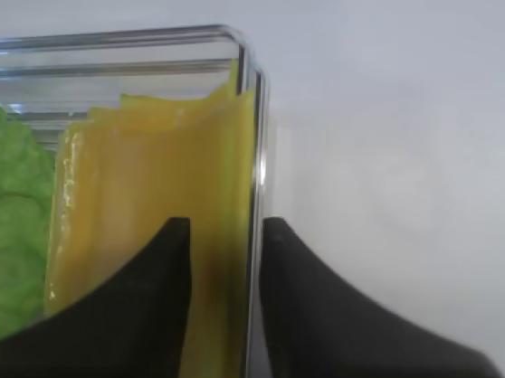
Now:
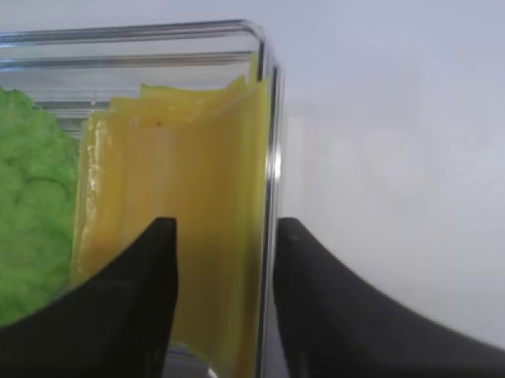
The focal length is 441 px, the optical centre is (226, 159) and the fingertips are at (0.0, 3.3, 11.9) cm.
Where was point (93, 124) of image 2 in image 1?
[70, 136]
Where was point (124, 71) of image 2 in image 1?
[104, 80]
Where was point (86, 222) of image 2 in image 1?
[60, 240]
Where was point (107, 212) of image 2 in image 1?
[82, 229]
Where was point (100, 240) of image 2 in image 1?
[73, 260]
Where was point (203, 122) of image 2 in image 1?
[184, 131]
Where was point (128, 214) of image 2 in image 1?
[104, 231]
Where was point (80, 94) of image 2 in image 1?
[58, 105]
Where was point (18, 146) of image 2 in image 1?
out of view
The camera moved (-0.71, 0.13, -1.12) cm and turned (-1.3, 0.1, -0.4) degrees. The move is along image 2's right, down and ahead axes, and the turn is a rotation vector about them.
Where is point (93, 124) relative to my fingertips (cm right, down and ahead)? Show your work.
Same point in image 1: (70, 136)
Lens distortion: small
With the camera's turn undone = (70, 136) rotated by (1.3, -0.1, 0.4) degrees = (69, 125)
Shift in x = 69 - 93 = -24 px
Pixels from centre = 69 - 226 = -157 px
Depth = (focal length · move right - pixels from centre · move ahead) / shift = (441 · (-0.71) - (-157) · (-1.12)) / (-24) = (-313.11 - 175.84) / (-24) = -488.95 / (-24) = 20.4 cm
Right of the camera = (x - centre x) · depth / focal length = (93 - 226) · 20.4 / 441 = -6.2 cm
Down from the camera = (y - centre y) · depth / focal length = (124 - 159) · 20.4 / 441 = -1.6 cm
From the fingertips = (right, down, depth) - fingertips = (-6.2, -1.6, 20.4) - (0.0, 3.3, 11.9) = (-6.2, -4.9, 8.5) cm
Between the fingers? no
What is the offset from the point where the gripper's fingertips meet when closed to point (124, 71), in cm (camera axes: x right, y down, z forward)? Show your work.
Same point in image 1: (104, 80)
Lens distortion: small
With the camera's turn undone = (104, 80) rotated by (1.3, -0.1, 0.4) degrees = (103, 69)
Shift in x = 103 - 124 = -21 px
Pixels from centre = 103 - 226 = -123 px
Depth = (focal length · move right - pixels from centre · move ahead) / shift = (441 · (-0.71) - (-123) · (-1.12)) / (-21) = (-313.11 - 137.76) / (-21) = -450.87 / (-21) = 21.5 cm
Right of the camera = (x - centre x) · depth / focal length = (124 - 226) · 21.5 / 441 = -5.0 cm
Down from the camera = (y - centre y) · depth / focal length = (71 - 159) · 21.5 / 441 = -4.3 cm
From the fingertips = (right, down, depth) - fingertips = (-5.0, -4.3, 21.5) - (0.0, 3.3, 11.9) = (-5.0, -7.6, 9.6) cm
Between the fingers? no
